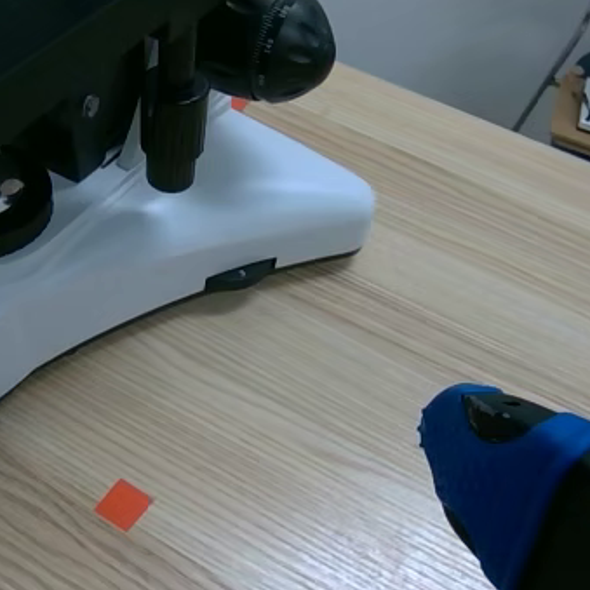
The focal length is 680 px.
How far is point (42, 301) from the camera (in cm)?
29.5
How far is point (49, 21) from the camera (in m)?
0.18
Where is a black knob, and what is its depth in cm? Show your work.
Location: (267, 42)
Edges: (201, 61), (329, 29)
Span in the image = √((329 − 201)² + (61 − 29)²) = 132 px
True span ≈ 5.2 cm
Distance = focal length × true span ÷ span in the image = 680 × 5.2 ÷ 132 = 26.8 cm
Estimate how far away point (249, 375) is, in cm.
35.1
